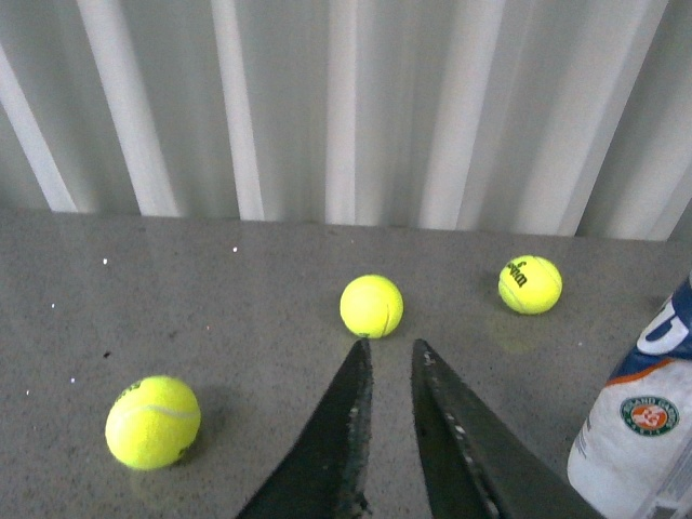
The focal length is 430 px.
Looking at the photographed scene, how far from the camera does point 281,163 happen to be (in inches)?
24.82

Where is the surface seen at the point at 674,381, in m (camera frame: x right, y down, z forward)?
(0.185, 0.065, 0.241)

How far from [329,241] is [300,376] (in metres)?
0.261

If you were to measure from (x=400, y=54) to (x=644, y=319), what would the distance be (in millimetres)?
439

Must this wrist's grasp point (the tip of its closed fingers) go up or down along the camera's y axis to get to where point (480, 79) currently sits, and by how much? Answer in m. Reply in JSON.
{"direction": "up", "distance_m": 0.254}

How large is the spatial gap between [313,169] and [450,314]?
290mm

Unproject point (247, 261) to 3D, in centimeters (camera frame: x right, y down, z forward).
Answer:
(-13.4, -0.6, 58.9)

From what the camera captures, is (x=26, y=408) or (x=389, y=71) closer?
(x=26, y=408)

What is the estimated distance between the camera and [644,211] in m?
0.628

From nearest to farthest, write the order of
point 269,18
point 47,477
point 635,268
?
point 47,477 → point 269,18 → point 635,268

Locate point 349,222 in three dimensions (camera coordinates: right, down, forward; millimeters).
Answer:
(6, -67, 660)

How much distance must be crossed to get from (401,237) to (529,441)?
0.353 m

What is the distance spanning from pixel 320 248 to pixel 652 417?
1.462ft

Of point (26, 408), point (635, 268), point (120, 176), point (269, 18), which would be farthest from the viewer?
point (120, 176)

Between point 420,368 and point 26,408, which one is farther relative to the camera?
point 26,408

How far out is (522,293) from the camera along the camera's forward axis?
0.479 meters

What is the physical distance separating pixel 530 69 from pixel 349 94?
0.765ft

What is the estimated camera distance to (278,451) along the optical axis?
35.6cm

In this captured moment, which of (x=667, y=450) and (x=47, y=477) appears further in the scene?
(x=47, y=477)

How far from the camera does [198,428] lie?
0.372 meters

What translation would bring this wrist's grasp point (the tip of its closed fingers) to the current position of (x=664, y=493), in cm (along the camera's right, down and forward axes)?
(19.5, 12.4, 17.2)

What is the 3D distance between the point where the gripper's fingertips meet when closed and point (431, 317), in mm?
413

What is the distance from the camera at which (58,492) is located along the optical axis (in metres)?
0.324

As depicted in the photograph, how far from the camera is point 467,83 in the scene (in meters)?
0.543

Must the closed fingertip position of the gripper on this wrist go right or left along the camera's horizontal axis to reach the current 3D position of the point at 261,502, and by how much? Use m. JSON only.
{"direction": "left", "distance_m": 0.020}

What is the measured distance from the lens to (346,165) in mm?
607

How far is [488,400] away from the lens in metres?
0.408
